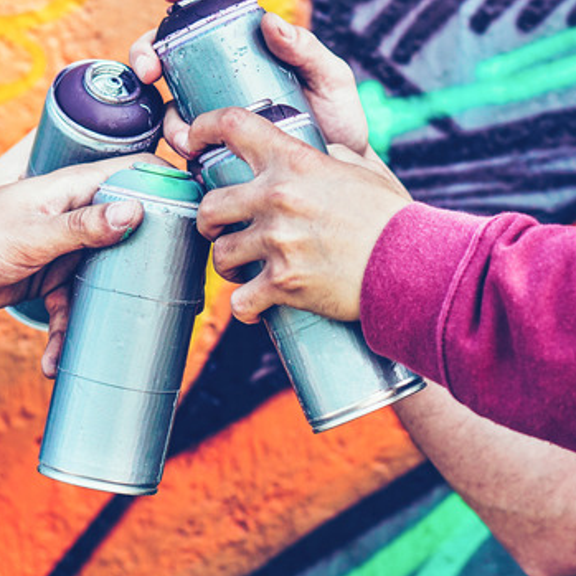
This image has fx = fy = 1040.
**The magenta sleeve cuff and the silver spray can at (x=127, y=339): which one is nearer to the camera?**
the magenta sleeve cuff

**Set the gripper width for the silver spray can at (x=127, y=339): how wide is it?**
0.07 metres

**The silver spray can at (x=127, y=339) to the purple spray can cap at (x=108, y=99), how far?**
0.15 metres

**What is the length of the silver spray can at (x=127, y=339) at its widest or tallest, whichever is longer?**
0.19 metres

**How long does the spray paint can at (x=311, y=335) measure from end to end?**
0.18 metres

